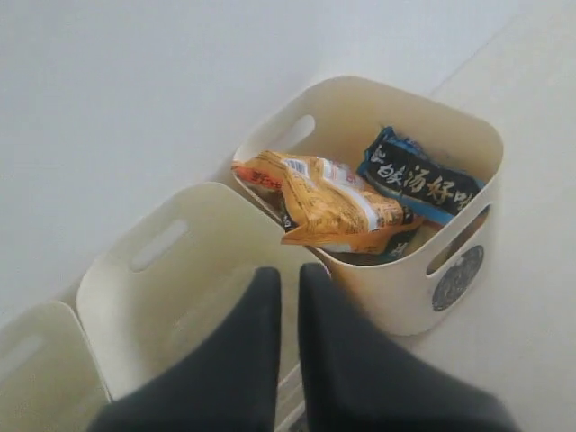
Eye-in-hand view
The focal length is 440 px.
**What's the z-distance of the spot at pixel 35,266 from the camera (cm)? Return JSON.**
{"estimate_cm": 42.8}

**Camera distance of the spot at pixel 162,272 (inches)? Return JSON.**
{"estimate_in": 19.7}

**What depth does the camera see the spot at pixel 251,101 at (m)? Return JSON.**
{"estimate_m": 0.482}

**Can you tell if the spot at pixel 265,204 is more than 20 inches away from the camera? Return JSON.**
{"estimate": false}

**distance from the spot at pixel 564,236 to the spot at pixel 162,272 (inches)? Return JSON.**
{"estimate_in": 16.6}

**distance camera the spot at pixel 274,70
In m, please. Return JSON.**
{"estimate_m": 0.480}

